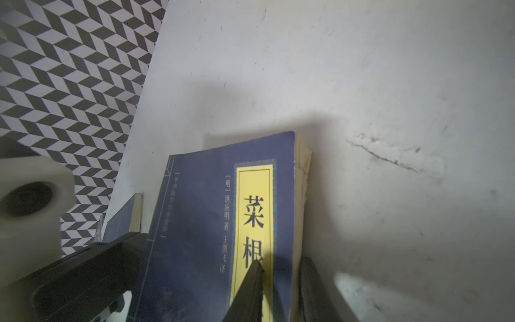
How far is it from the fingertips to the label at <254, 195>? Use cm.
About 3.5 cm
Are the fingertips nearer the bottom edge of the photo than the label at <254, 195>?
Yes
